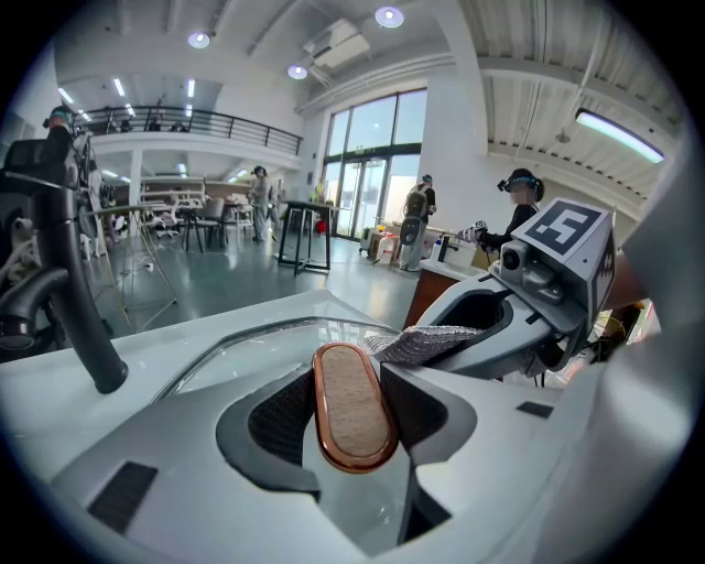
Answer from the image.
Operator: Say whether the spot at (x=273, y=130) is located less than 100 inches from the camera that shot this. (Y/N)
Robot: N.
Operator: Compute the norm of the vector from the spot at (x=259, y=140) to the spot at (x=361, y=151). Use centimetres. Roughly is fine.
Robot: Best guess: 347 centimetres.
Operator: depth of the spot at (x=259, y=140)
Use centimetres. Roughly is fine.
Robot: Its depth is about 418 centimetres.
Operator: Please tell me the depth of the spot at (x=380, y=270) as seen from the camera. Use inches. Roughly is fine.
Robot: The camera is 98 inches from the spot at (x=380, y=270).
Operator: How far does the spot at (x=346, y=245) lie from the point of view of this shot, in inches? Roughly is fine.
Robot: I'd estimate 161 inches.
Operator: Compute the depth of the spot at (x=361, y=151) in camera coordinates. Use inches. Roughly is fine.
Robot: About 160 inches from the camera.
